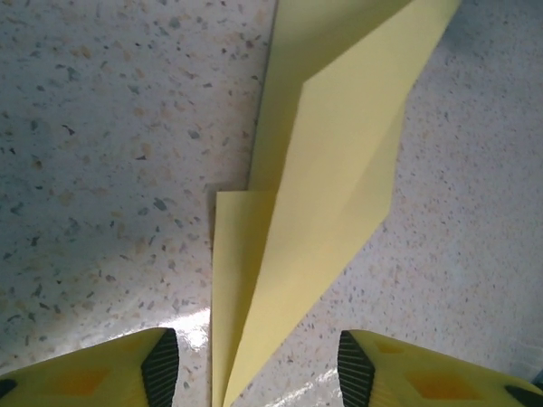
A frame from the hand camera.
the paper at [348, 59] left or right of hand - right
the paper forward separation from the fingertips along the tool axis - 6.8 centimetres
Aim at the paper image vertical direction - up
